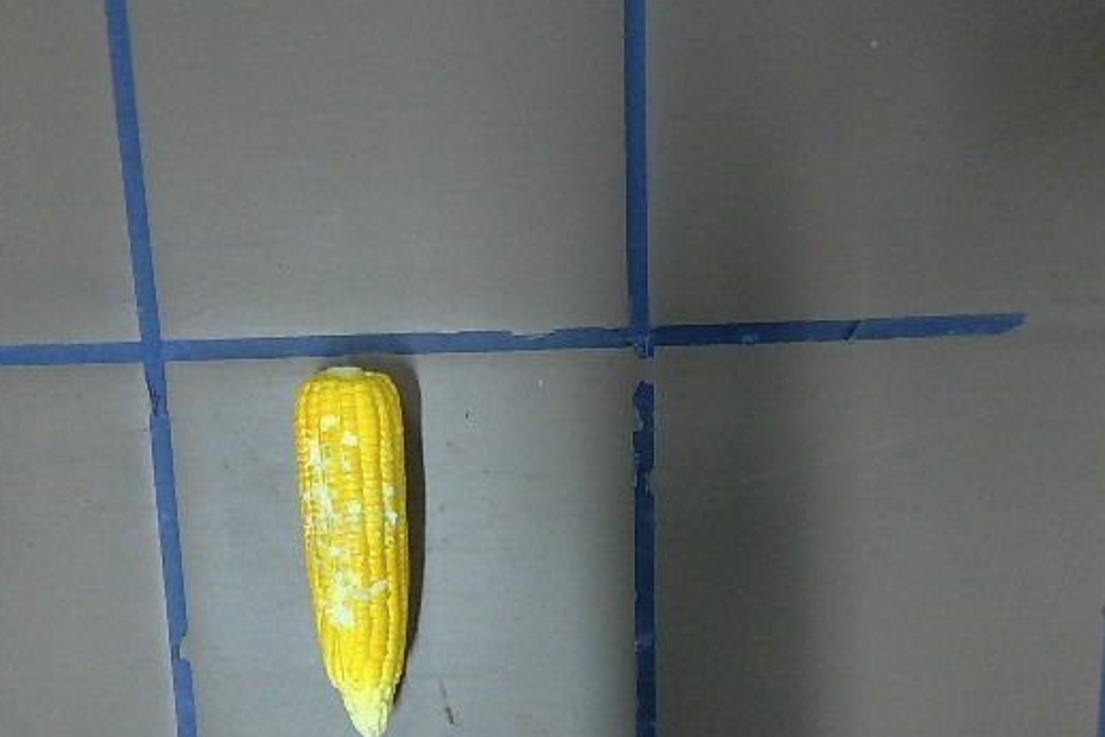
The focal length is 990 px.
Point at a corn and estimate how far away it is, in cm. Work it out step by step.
Position in the image: (351, 449)
Endpoints: (346, 367), (363, 736)
Span in pixels = √((363 − 346)² + (736 − 367)²) = 369 px
Physical span ≈ 17.9 cm
Distance = focal length × physical span ÷ span in pixels = 990 × 17.9 ÷ 369 = 48.0 cm
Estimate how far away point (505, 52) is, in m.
0.453
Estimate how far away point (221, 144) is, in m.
0.461
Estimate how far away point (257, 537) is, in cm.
49.6
